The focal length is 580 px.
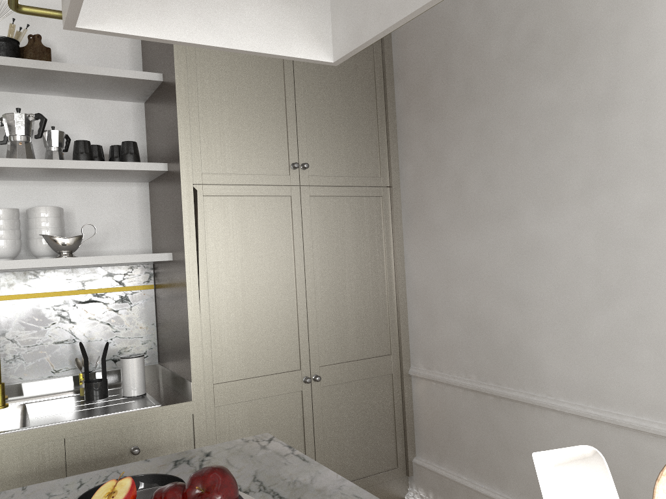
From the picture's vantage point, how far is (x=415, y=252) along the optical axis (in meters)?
2.68

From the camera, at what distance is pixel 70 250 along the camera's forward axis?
2.26 m

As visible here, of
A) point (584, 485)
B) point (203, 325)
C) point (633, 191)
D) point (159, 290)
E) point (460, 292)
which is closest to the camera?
point (584, 485)

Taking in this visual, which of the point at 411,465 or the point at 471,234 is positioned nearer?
the point at 471,234

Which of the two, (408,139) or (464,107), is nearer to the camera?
(464,107)

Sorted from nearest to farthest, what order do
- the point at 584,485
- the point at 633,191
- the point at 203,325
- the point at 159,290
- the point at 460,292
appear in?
the point at 584,485 < the point at 633,191 < the point at 203,325 < the point at 460,292 < the point at 159,290

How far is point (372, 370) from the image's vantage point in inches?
105

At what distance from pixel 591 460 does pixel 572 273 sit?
5.34 ft

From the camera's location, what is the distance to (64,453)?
1997 millimetres

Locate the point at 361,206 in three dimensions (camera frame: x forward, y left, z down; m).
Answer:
(2.68, -0.13, -0.20)

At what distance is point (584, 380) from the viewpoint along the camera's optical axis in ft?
6.32

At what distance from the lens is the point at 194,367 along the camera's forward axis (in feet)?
7.30

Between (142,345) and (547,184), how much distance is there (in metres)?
1.86

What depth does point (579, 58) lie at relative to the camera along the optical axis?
1.89m

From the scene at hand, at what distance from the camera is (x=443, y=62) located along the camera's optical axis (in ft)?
8.04

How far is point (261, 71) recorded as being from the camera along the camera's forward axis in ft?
8.02

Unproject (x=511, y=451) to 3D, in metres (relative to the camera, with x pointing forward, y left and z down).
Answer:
(2.22, -0.69, 0.78)

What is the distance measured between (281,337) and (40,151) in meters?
1.31

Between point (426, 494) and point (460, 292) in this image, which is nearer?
point (460, 292)

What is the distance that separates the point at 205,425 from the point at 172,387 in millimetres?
310

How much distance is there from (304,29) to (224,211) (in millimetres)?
1512

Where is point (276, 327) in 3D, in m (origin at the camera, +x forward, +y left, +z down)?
(2.44, 0.24, 0.33)

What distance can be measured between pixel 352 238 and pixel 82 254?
1.19 meters
